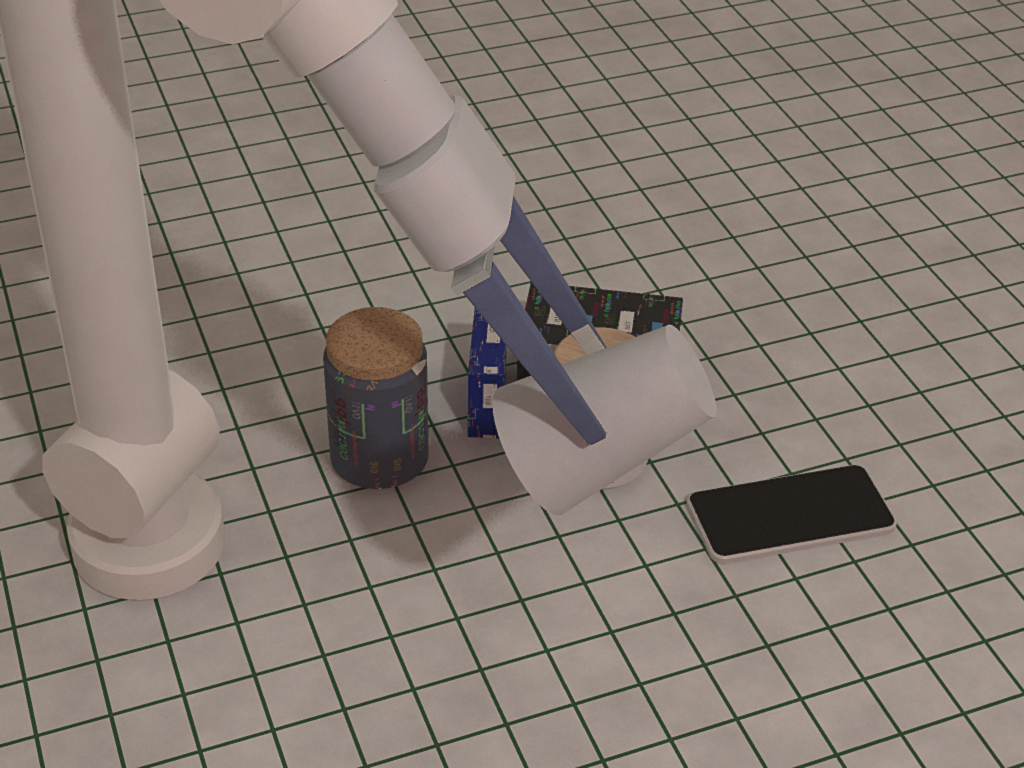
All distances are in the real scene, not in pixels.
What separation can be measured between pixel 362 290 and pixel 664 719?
0.53 m

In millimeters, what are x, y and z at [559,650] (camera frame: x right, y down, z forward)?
(34, 191, 1179)

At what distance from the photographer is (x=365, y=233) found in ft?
5.08

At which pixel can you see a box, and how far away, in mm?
(484,377), 1299 mm

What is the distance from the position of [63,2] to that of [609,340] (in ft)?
1.70

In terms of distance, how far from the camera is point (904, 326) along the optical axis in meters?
1.46

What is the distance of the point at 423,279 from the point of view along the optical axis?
1499mm

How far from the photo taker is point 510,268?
59.62 inches

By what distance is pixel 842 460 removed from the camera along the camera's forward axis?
4.373 feet

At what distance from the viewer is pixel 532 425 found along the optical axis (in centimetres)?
91.7

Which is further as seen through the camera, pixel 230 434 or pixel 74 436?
pixel 230 434

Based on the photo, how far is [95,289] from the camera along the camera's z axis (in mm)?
1040

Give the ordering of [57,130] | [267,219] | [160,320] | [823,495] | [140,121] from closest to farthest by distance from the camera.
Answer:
[57,130] → [160,320] → [823,495] → [267,219] → [140,121]

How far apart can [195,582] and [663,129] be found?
742 mm

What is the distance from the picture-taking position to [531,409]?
0.92 meters

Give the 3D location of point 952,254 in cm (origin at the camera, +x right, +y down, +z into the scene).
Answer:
(41.3, -12.1, 154.5)

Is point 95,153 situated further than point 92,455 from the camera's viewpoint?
No

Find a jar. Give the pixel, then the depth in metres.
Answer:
[376, 397], 1.225 metres

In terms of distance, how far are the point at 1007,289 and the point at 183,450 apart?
77.8cm
